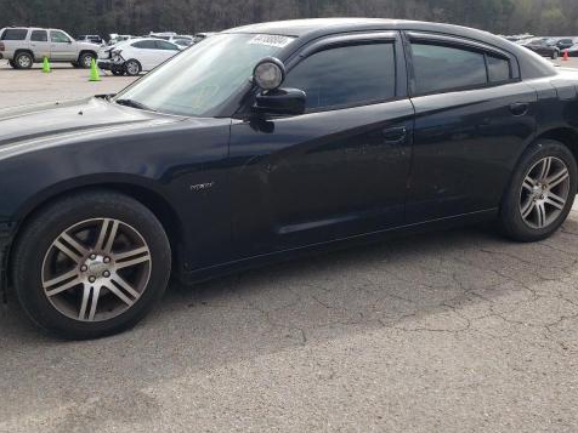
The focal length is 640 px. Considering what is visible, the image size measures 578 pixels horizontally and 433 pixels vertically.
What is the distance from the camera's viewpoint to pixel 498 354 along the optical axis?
10.2ft

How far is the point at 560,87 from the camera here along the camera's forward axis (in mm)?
4663

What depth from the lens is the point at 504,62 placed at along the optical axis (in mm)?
4562

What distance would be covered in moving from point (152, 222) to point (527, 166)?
276 centimetres

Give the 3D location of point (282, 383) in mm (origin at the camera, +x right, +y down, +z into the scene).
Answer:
(-30, 731, 2795)

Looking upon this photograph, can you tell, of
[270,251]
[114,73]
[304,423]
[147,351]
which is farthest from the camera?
[114,73]

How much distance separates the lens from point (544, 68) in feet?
15.6

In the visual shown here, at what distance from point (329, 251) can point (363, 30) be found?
1.40 m

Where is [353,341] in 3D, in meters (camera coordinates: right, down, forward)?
(0.32, 0.62, 3.21)

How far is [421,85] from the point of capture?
13.4 feet

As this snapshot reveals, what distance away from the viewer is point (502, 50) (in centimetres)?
458

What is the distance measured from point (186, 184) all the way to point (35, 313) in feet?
3.16

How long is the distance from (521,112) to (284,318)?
2.27 m

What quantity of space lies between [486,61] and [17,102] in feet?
39.6

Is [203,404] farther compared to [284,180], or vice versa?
[284,180]

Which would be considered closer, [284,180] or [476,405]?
[476,405]

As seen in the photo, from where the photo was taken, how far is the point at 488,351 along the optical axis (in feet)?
10.4

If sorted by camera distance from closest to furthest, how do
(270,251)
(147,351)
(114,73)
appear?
(147,351), (270,251), (114,73)

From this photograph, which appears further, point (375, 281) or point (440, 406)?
point (375, 281)

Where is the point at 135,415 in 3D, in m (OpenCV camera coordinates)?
(-0.61, 0.80, 2.53)

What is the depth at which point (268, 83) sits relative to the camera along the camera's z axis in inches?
132

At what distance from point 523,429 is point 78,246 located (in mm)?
2105

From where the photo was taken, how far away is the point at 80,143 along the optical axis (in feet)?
9.94
